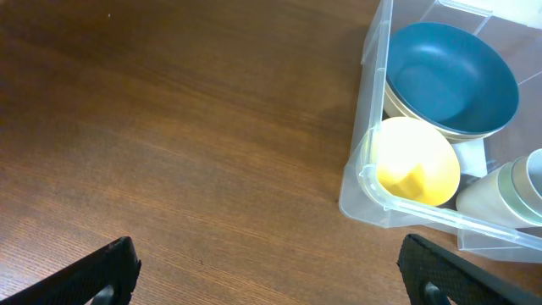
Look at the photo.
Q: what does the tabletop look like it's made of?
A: Brown wood
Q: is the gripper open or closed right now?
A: Open
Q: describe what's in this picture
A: A clear plastic bin holding blue, yellow and pale bowls or cups sits on a brown wooden surface, with two dark gripper fingers at the bottom edge.
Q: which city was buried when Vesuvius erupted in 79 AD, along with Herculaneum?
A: Pompeii
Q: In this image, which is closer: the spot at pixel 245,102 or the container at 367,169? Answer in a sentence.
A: Between the container at 367,169 and the spot at pixel 245,102, the nearer to the camera turns out to be the container at 367,169.
